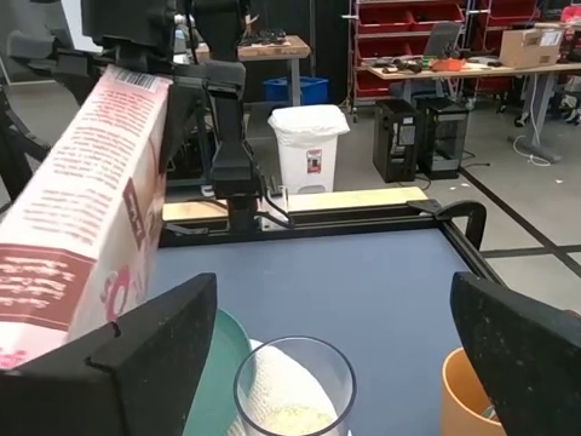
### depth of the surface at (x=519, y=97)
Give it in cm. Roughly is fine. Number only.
444

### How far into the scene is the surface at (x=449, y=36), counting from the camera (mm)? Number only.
3381

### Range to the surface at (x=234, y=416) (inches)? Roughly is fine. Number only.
15

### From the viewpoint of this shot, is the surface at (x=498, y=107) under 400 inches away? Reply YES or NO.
YES.

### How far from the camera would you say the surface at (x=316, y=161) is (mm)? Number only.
2509

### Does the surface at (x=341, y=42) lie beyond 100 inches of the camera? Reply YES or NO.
YES.

